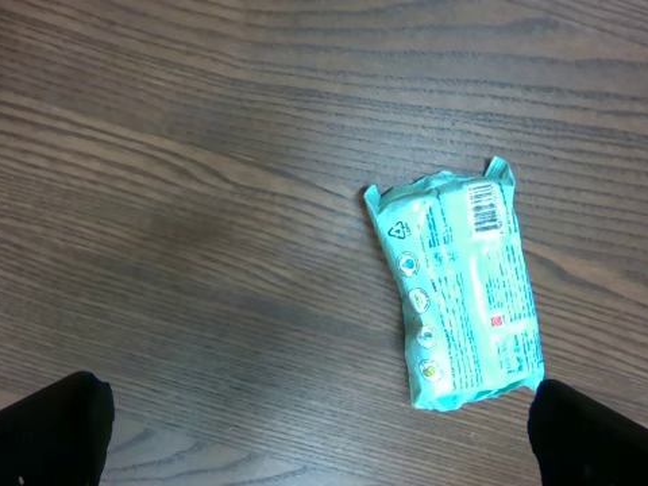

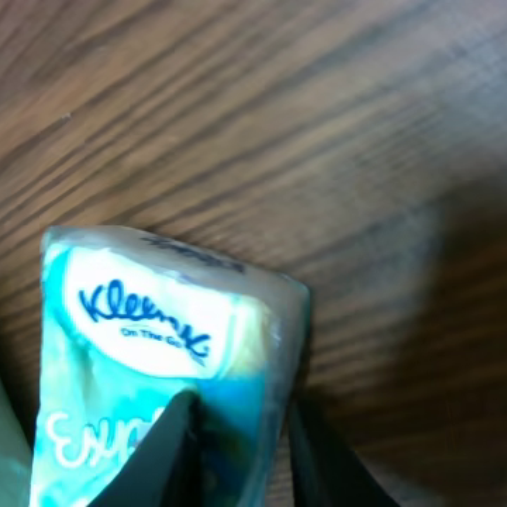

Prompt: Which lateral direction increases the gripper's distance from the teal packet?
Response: right

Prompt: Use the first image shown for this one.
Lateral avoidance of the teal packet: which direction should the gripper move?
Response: left

